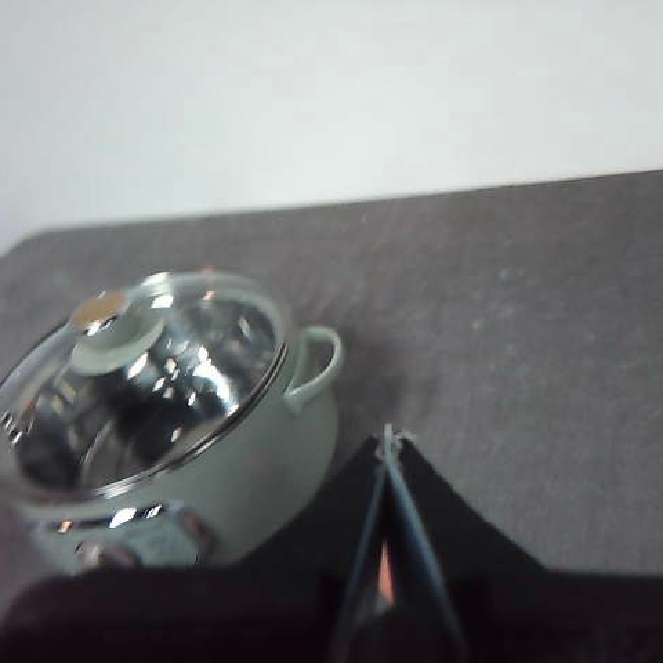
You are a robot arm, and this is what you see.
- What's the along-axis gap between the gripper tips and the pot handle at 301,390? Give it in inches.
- 10.6 inches.
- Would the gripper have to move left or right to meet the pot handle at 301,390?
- Left.
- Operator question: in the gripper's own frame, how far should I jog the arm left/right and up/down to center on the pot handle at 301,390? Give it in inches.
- 2.5 inches left / 4.8 inches down.
